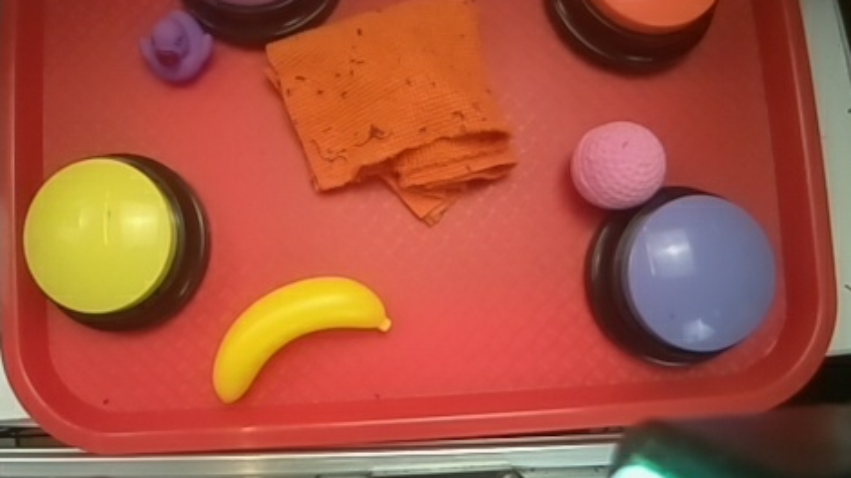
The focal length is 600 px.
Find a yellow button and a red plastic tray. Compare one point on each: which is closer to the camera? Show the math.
Yellow button: pixel (100, 239), depth ~ 26.3 cm
Red plastic tray: pixel (495, 350), depth ~ 30.1 cm
Compare the depths: 26.3 < 30.1
Closer: yellow button
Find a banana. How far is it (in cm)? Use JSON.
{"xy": [308, 305], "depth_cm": 28.2}
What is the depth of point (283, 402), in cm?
29.8
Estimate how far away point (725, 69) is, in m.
0.313
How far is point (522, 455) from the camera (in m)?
0.297
